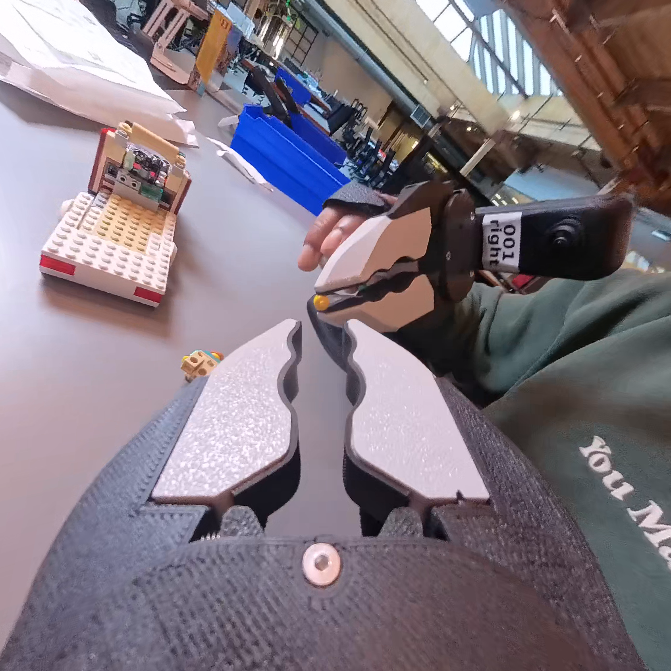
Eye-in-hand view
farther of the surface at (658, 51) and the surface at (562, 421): surface at (658, 51)
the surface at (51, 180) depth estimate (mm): 248
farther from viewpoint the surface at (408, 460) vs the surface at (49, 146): surface at (49, 146)
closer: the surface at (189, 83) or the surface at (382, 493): surface at (382, 493)
